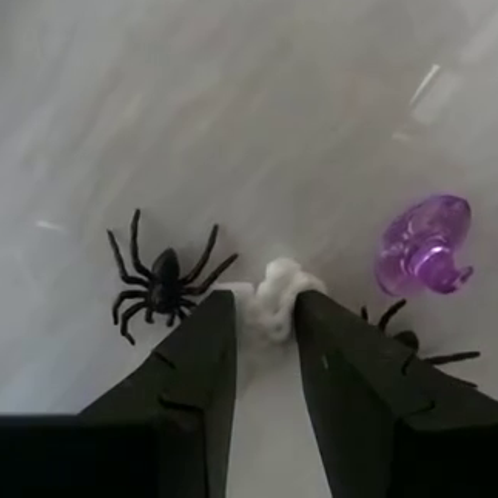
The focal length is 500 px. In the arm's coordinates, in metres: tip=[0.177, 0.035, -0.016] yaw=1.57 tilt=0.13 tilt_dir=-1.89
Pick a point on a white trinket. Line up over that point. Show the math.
White trinket: pixel (276, 286)
Where the gripper would land: (269, 313)
Error right in the image: about 0.002 m
Error up in the image: about 0.008 m
Image right, in the arm's axes = (cos(yaw), sin(yaw)) = (cos(1.57), sin(1.57)) = (0.001, 1.000)
Image up, in the arm's axes = (-sin(yaw), cos(yaw)) = (-1.000, 0.001)
Move = error right * image right + error up * image up = 0.002 * (0.001, 1.000) + 0.008 * (-1.000, 0.001) = (-0.008, 0.002) m
Goal = tip + move = (0.177, 0.035) + (-0.008, 0.002) = (0.169, 0.037) m
Length of the move = sqrt((-0.008)^2 + 0.002^2) = 0.008 m
Lined up to begin with (within 0.02 m)? 0.008 < 0.02, so yes
